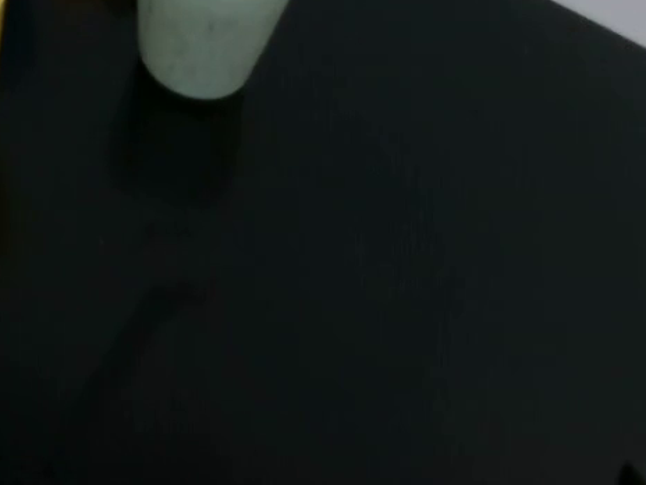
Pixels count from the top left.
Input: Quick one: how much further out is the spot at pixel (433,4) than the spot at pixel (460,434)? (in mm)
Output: 169
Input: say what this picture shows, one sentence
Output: A pale greenish-white cup, partly cut off at the top, on a dark, mostly empty surface.
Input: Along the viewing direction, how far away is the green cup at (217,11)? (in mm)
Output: 397
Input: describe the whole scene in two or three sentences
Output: A dark, nearly black surface fills most of the view, with the lower part of a pale cup-like object near the top left and a faint dark shadow or reflection below it. A sliver of yellow shows at the upper left edge and a light grey-white area at the top right corner. A small black shape pokes in at the bottom right.
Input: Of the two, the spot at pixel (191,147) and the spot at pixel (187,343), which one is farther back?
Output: spot at pixel (191,147)
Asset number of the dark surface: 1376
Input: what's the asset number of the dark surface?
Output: 1376
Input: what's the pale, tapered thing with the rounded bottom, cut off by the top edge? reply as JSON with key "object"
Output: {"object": "cup"}
